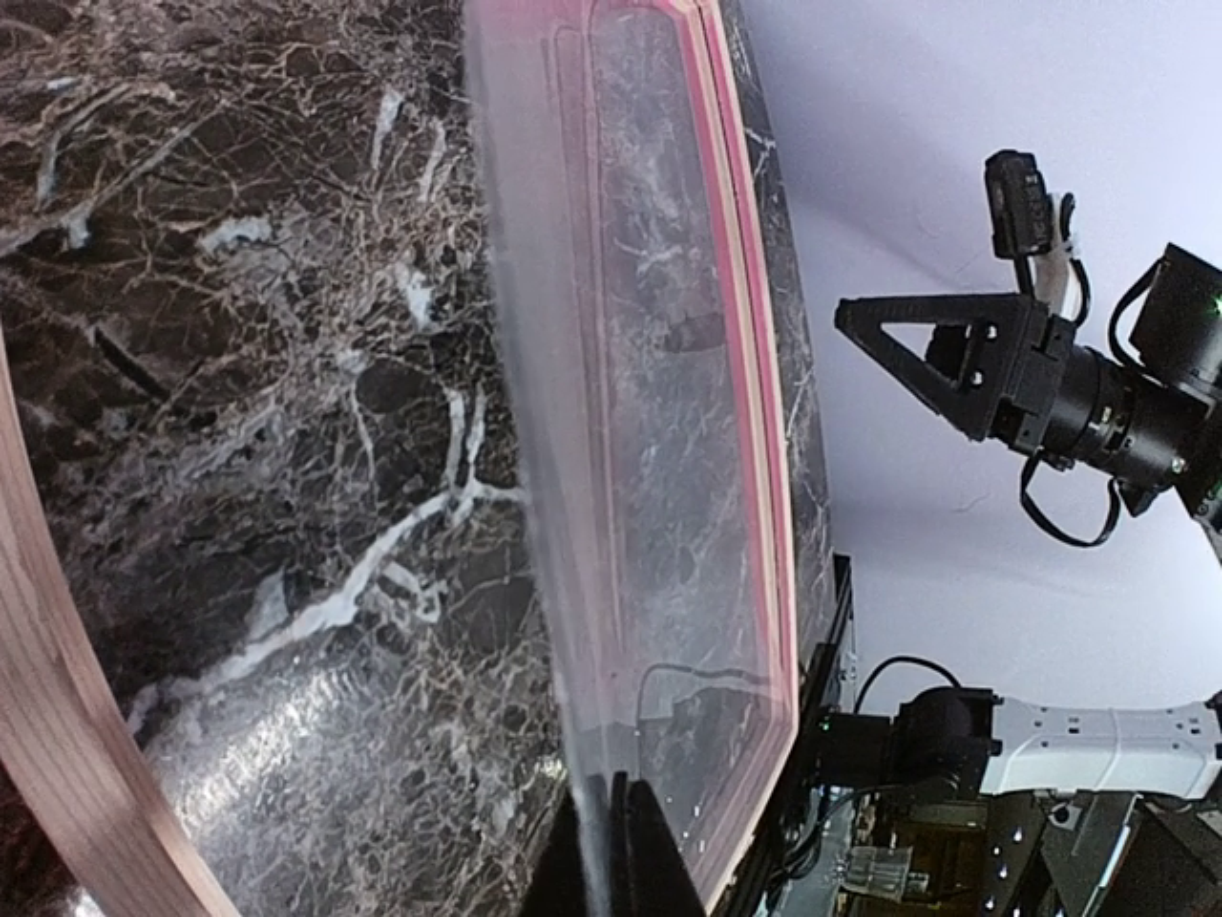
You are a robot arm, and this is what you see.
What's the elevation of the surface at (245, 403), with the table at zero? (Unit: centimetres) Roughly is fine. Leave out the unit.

0

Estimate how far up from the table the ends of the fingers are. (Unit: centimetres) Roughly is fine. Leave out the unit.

6

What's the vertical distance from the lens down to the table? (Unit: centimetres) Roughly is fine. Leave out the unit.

11

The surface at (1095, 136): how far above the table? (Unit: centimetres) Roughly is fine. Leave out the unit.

26

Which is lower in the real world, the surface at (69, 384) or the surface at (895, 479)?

surface at (69, 384)

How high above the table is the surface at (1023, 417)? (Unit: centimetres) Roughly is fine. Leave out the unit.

14

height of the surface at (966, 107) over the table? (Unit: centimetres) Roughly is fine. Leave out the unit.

15

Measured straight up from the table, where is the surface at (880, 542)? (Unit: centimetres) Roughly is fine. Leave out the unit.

4

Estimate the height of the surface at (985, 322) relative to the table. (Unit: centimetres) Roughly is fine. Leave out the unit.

13

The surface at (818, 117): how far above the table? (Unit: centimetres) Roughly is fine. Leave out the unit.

3

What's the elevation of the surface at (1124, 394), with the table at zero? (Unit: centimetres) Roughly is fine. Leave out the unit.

20

